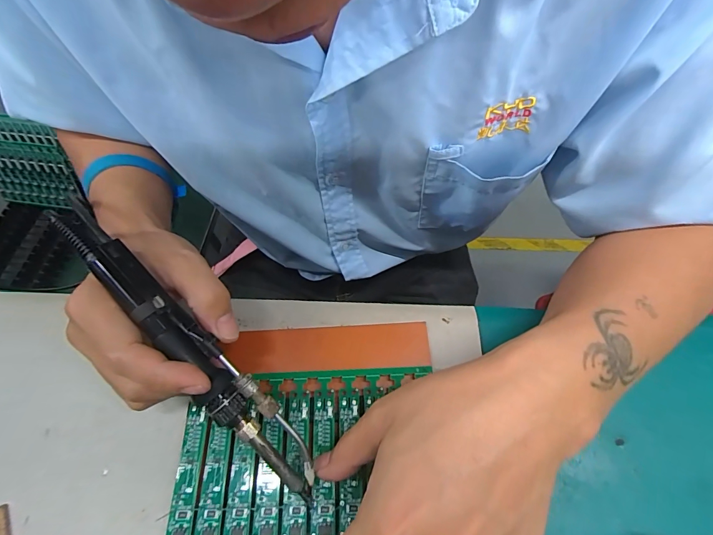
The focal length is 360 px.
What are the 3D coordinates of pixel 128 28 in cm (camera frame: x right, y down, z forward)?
(-13.6, -14.2, 21.5)

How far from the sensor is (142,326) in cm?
20.2

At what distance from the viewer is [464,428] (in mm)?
160

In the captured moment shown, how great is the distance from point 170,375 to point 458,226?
0.981 feet

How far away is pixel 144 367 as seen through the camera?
0.19 m

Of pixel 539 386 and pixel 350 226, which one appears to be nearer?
pixel 539 386

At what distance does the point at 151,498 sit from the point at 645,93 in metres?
0.38

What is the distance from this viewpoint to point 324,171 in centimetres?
31.2

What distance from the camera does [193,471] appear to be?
0.23m

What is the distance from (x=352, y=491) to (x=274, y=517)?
48mm

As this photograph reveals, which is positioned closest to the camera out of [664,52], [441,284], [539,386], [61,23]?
[539,386]

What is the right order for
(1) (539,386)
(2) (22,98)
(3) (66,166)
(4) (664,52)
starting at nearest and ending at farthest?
(1) (539,386)
(4) (664,52)
(2) (22,98)
(3) (66,166)

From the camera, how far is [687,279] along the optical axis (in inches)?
8.86

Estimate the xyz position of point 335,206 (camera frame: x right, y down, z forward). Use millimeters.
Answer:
(-20, -59, 348)

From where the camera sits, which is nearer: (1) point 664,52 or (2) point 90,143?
(1) point 664,52

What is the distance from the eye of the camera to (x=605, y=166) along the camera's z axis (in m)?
0.25

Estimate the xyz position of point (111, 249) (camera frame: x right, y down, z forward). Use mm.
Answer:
(-137, -10, 204)

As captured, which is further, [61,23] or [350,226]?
[350,226]

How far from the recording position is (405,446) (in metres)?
0.17

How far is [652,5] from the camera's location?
0.18 meters

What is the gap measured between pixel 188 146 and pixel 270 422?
0.22m

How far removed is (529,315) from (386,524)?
186 mm

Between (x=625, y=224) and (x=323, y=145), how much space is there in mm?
225
